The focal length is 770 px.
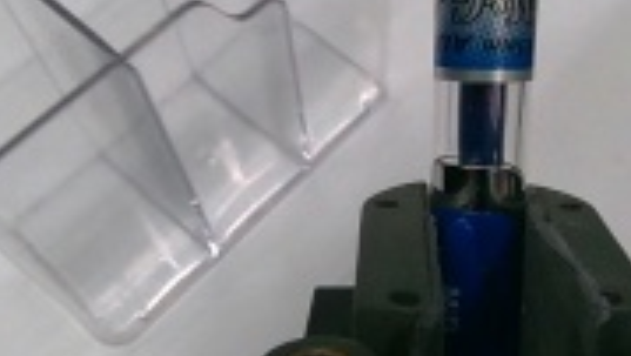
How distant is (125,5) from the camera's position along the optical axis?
231 mm

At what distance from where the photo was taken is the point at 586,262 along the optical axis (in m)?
0.087

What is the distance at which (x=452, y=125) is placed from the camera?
0.350ft

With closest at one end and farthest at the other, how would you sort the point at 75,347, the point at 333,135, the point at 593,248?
the point at 593,248
the point at 75,347
the point at 333,135

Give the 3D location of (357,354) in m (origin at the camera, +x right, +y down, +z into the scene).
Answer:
(0.004, 0.017, 0.075)

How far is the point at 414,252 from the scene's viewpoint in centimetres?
9.3

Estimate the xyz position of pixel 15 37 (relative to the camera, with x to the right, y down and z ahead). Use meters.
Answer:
(-0.076, -0.036, 0.214)

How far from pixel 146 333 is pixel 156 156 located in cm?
7.3

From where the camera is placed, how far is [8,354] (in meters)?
0.237

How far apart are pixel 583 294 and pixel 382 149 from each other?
0.598 ft

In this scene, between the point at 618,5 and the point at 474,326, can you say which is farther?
the point at 618,5

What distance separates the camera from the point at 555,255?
0.091 metres

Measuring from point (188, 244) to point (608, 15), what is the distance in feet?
0.579

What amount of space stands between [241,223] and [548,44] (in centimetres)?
13.0

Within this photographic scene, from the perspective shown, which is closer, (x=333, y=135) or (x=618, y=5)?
(x=333, y=135)

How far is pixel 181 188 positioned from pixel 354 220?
65mm

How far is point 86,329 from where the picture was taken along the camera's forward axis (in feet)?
0.774

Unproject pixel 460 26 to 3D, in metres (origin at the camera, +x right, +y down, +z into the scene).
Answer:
(0.020, -0.020, 0.102)

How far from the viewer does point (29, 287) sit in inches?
9.75

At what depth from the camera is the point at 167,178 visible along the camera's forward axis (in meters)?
0.197

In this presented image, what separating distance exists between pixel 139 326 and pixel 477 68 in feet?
0.543

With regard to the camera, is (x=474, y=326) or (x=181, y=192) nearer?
(x=474, y=326)

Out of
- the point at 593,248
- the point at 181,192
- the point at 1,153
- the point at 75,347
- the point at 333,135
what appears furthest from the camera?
the point at 333,135
